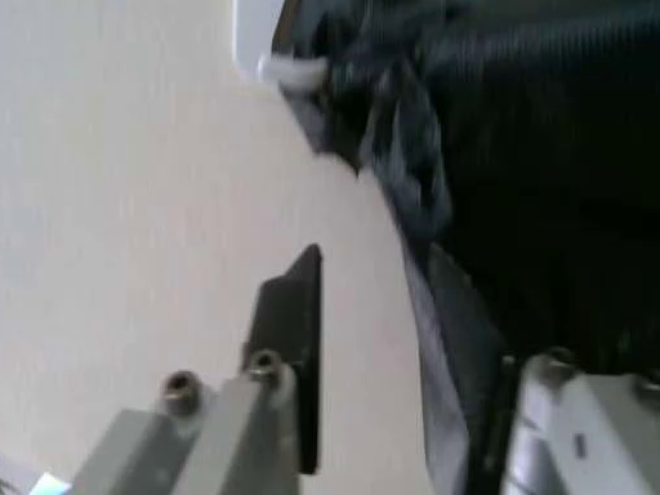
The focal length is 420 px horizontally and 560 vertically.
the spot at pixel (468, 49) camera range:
4.9 inches.
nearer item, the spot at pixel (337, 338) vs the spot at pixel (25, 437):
The spot at pixel (337, 338).
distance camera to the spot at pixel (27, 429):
18.8 inches.
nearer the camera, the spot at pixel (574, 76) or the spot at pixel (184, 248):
The spot at pixel (574, 76).
